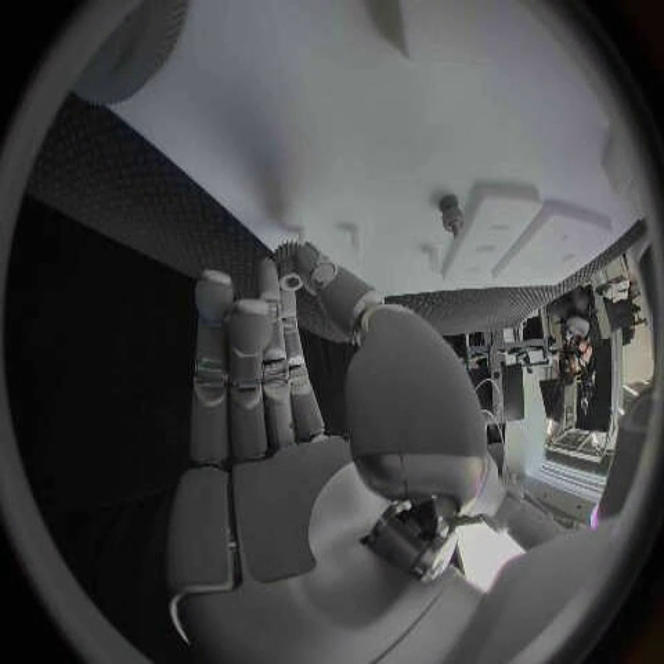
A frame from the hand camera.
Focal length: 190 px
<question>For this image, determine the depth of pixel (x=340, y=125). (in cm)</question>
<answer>6.5 centimeters.</answer>
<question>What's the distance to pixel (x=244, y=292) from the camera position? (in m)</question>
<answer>0.264 meters.</answer>
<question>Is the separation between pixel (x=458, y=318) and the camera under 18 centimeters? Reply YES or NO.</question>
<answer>NO.</answer>
